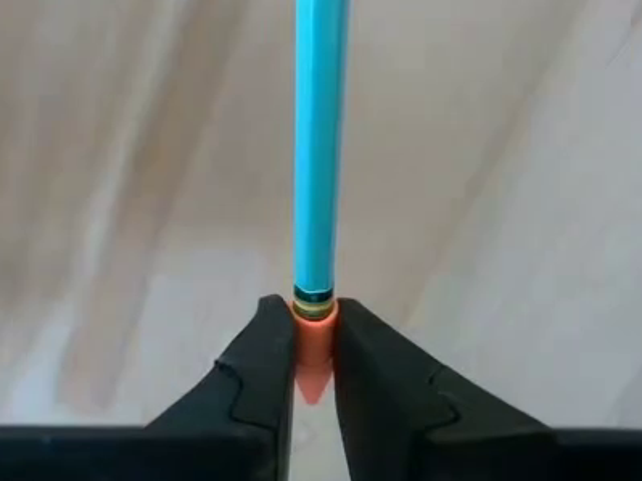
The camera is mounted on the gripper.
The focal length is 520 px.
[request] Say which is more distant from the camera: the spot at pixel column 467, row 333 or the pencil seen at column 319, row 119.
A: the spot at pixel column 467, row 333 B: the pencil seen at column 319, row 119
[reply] A: the spot at pixel column 467, row 333
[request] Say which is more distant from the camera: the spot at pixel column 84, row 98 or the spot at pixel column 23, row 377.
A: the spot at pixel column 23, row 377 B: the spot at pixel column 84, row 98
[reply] A: the spot at pixel column 23, row 377
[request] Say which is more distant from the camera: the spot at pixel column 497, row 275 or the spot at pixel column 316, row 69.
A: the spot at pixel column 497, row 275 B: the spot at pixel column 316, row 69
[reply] A: the spot at pixel column 497, row 275
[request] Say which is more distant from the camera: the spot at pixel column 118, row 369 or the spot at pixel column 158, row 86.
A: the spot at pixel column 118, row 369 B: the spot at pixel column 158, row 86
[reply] A: the spot at pixel column 118, row 369
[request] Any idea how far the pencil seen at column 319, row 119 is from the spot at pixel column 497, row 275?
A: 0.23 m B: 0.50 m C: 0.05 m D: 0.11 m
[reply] D: 0.11 m
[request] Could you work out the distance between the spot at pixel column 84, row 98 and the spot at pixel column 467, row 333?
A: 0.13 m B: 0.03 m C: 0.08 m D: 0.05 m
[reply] A: 0.13 m
